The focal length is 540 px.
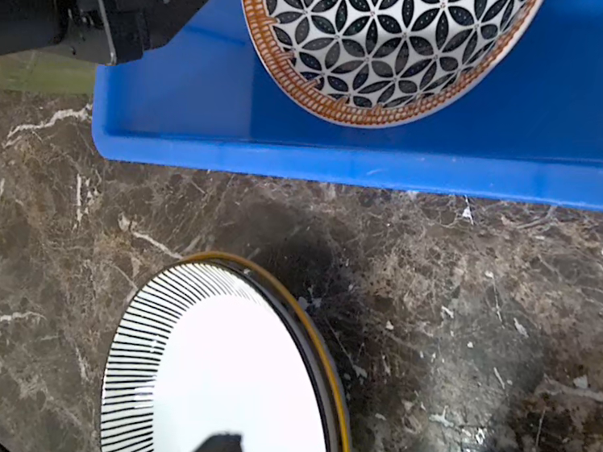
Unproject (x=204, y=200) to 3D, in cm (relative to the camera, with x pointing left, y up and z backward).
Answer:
(6.5, 2.0, -42.9)

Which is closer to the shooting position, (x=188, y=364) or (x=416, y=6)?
(x=416, y=6)

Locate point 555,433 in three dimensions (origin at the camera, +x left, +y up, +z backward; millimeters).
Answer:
(-120, -93, -248)

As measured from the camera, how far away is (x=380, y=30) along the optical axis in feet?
0.916

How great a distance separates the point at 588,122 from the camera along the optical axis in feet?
0.722

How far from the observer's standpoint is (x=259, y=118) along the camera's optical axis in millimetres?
375

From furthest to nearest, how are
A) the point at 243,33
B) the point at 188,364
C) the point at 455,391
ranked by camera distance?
1. the point at 188,364
2. the point at 243,33
3. the point at 455,391

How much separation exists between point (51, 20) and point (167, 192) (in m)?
0.225

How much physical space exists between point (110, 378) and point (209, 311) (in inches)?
3.35

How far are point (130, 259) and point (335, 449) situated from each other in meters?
0.265

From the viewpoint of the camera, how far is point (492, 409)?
0.890 feet

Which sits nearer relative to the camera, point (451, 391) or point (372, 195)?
point (451, 391)

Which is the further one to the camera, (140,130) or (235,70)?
(235,70)

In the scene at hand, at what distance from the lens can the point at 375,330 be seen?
32.3cm

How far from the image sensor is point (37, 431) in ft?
1.976

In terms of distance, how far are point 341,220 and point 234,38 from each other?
13.3cm

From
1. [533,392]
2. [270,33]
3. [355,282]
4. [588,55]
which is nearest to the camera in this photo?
[588,55]

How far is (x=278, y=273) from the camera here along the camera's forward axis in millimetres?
378

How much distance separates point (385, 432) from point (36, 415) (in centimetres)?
40.0

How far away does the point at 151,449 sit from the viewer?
42.9cm

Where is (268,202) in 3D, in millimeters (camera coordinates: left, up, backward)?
(19, 16, -383)

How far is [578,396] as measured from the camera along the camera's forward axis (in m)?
0.239

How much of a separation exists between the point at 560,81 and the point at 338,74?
11.6cm
